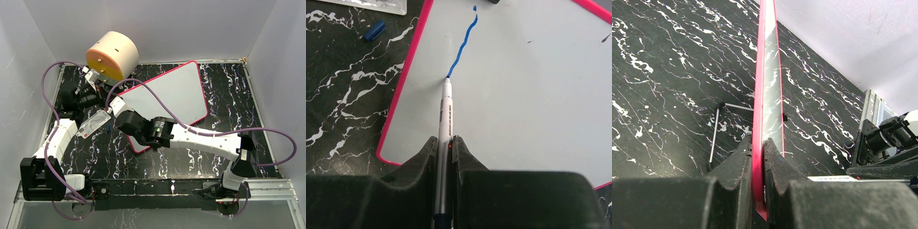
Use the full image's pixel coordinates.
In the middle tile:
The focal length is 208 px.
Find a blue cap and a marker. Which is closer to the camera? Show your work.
Blue cap: pixel (374, 29), depth ≈ 33.2 cm
Marker: pixel (446, 120), depth ≈ 15.4 cm
Compare the depths: 15.4 < 33.2
Closer to the camera: marker
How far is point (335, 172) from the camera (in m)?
0.312
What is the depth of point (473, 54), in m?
0.174
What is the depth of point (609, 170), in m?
0.349
